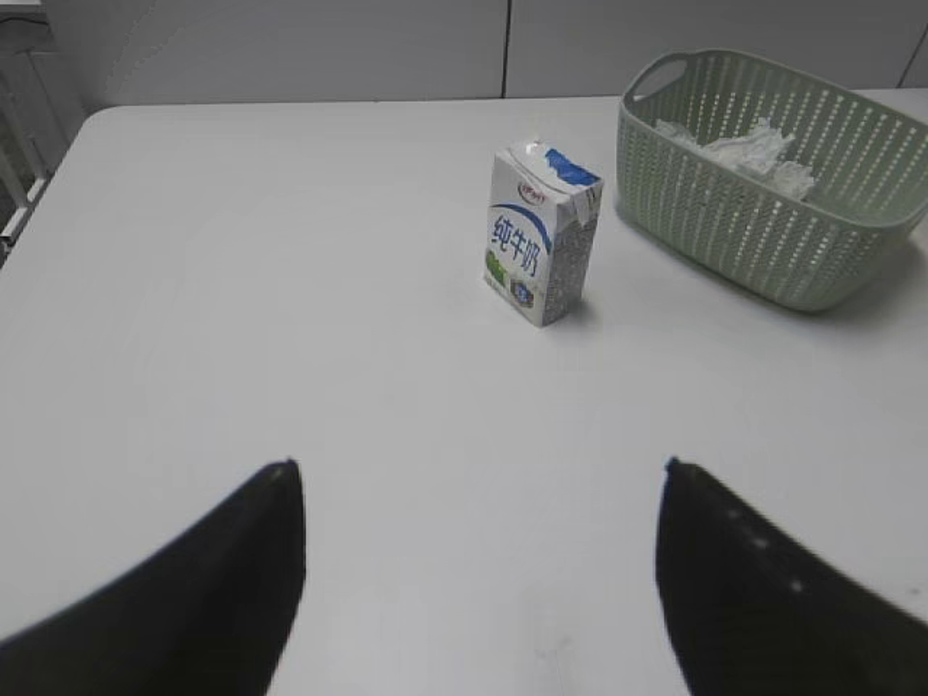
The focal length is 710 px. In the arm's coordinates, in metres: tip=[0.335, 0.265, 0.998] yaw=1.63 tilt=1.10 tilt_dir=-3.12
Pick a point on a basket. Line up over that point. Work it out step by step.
Basket: pixel (804, 254)
Where the gripper would land: below the picture
Error right in the picture ≈ 0.225 m
Error up in the picture ≈ 0.287 m
Picture right, in the arm's axes = (cos(yaw), sin(yaw)) = (cos(1.63), sin(1.63)) = (-0.059, 0.998)
Picture up, in the arm's axes = (-sin(yaw), cos(yaw)) = (-0.998, -0.059)
Move = error right * picture right + error up * picture up = 0.225 * (-0.059, 0.998) + 0.287 * (-0.998, -0.059) = (-0.300, 0.208) m
Goal = tip + move = (0.335, 0.265) + (-0.300, 0.208) = (0.035, 0.473) m
Length of the move = sqrt((-0.300)^2 + 0.208^2) = 0.365 m
Lined up to begin with (within 0.02 m)? 0.365 >= 0.02, so no
